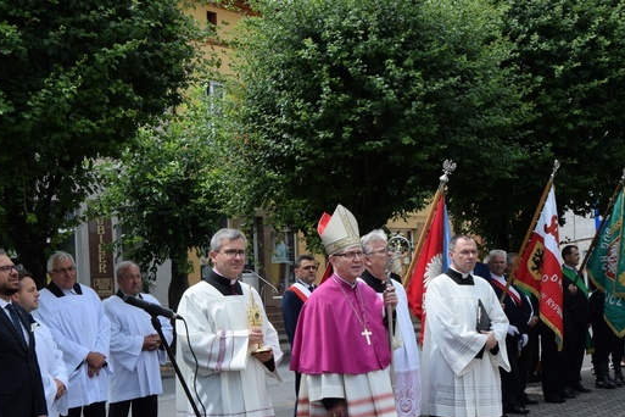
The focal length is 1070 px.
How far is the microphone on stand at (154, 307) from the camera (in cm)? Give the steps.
Opposite edges: (119, 295), (182, 319)
Actual span ≈ 36.6 cm
Span in pixels = √((182 - 119)² + (319 - 295)²) = 67 px
Distance = focal length · actual span / span in pixels = 1070 · 36.6 / 67 = 584.5 cm
